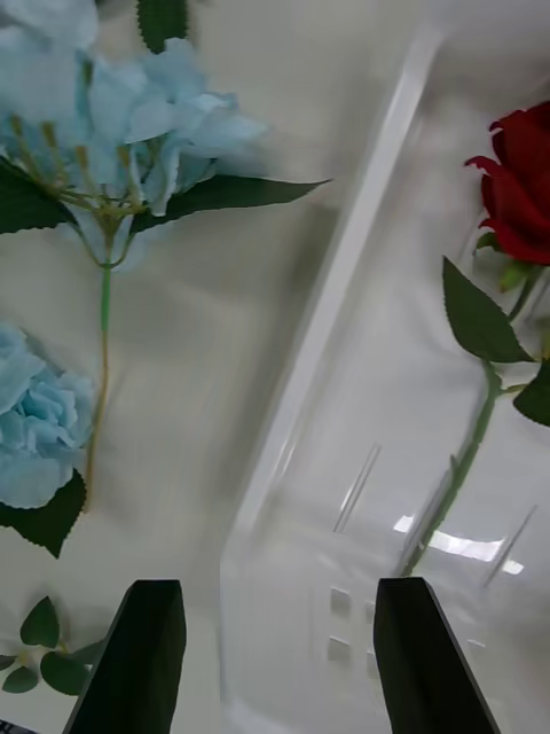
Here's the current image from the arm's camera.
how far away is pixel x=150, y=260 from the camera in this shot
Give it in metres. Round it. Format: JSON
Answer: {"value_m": 0.29}
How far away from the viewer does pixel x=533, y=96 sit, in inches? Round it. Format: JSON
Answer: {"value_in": 9}
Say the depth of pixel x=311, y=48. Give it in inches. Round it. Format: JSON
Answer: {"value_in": 10}
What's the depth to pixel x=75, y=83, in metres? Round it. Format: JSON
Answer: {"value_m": 0.17}
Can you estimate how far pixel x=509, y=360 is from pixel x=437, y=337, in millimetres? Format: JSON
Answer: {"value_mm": 41}
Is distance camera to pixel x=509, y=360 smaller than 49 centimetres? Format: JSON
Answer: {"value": true}
